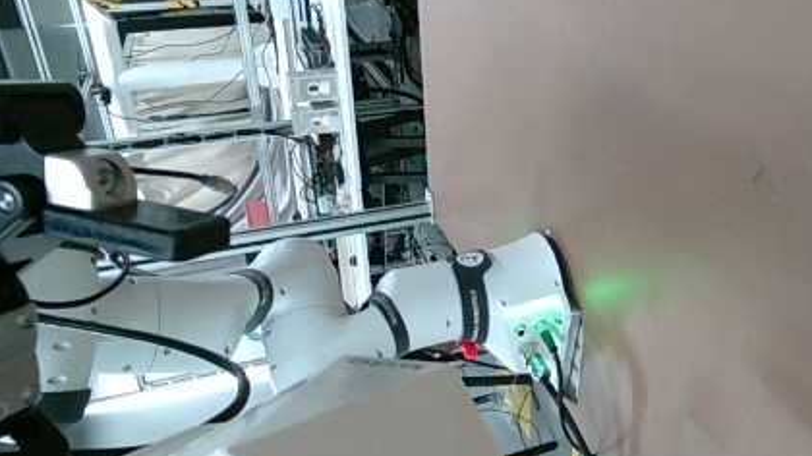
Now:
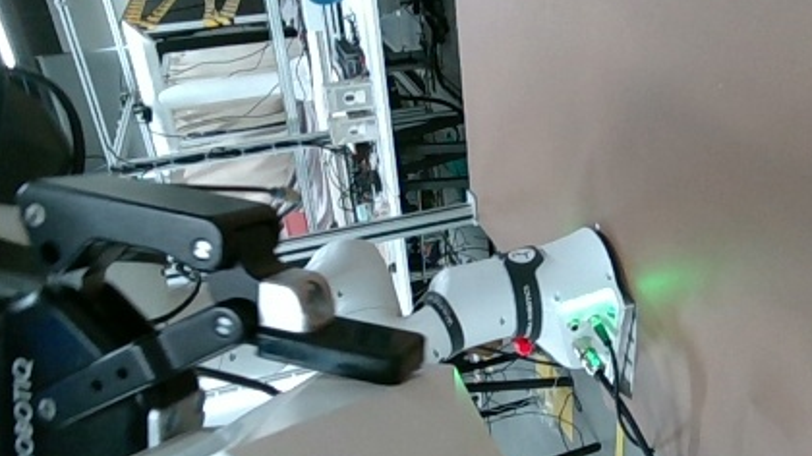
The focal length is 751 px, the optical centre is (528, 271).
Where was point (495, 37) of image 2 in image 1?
[455, 36]
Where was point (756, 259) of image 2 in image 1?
[695, 273]
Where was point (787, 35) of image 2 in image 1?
[729, 54]
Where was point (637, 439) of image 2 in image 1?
[579, 445]
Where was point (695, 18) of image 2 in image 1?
[643, 30]
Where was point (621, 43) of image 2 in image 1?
[574, 51]
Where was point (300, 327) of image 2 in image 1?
moved
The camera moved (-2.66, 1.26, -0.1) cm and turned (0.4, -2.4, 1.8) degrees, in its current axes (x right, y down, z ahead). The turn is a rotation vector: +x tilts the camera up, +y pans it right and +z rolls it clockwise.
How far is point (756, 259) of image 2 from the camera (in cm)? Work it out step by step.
Match in image 1: (695, 273)
Lens distortion: small
Corrected for the turn = (695, 273) rotated by (-0.4, 2.4, -1.8) degrees = (728, 272)
Parallax in x = 728 - 756 = -28 px
Pixels from centre = 728 - 528 = 200 px
Depth = (focal length * move right - pixels from centre * move ahead) / parallax = (751 * (-2.66) - 200 * (-0.1)) / (-28) = (-1997.66 - (-20)) / (-28) = -1977.66 / (-28) = 70.6 cm
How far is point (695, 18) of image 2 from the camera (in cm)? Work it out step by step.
Match in image 1: (643, 30)
Lens distortion: small
Corrected for the turn = (643, 30) rotated by (-0.4, 2.4, -1.8) degrees = (668, 30)
Parallax in x = 668 - 695 = -27 px
Pixels from centre = 668 - 528 = 140 px
Depth = (focal length * move right - pixels from centre * move ahead) / parallax = (751 * (-2.66) - 140 * (-0.1)) / (-27) = (-1997.66 - (-14)) / (-27) = -1983.66 / (-27) = 73.5 cm
